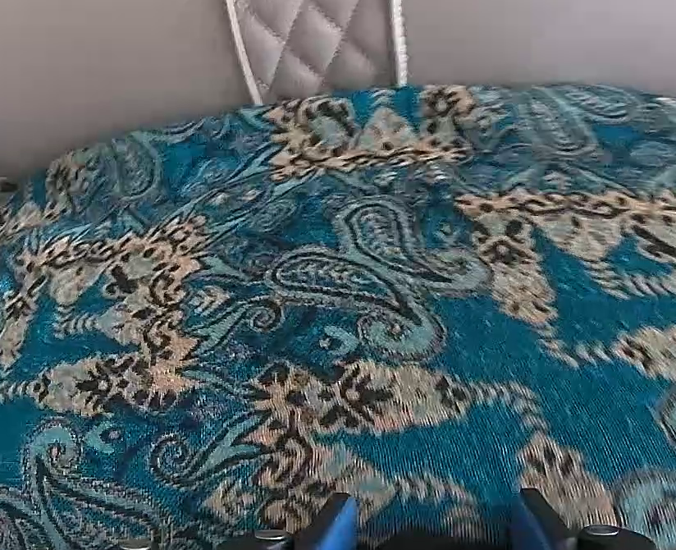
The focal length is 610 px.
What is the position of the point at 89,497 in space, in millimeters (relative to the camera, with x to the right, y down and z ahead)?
(-91, 75, 195)

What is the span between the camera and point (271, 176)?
31.3 cm

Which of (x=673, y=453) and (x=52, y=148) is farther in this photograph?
(x=52, y=148)

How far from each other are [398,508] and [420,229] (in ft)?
0.391

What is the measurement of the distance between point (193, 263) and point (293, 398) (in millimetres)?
92

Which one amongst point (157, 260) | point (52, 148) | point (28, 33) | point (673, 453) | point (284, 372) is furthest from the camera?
point (52, 148)

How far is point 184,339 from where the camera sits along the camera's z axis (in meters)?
0.235

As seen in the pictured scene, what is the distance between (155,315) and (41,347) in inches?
2.35

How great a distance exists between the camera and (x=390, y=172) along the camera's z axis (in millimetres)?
288

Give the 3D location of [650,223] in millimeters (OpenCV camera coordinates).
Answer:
(125, -24, 227)

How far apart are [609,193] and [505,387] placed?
113 millimetres

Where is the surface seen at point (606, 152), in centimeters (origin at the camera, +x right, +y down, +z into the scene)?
(12.6, -6.2, 27.2)

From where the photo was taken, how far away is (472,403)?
0.612 feet

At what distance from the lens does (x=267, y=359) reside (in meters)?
0.219

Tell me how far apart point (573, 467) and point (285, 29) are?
0.256 metres

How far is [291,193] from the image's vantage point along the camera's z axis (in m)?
0.293

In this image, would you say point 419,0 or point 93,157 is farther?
point 93,157

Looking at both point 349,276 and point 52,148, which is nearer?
point 349,276

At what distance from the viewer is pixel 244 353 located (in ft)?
0.732

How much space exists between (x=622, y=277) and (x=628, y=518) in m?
0.093

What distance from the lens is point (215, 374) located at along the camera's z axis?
22.0 centimetres

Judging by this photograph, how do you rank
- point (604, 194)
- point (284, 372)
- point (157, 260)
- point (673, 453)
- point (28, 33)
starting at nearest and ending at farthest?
point (673, 453) → point (284, 372) → point (604, 194) → point (157, 260) → point (28, 33)

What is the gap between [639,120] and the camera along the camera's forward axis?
287mm
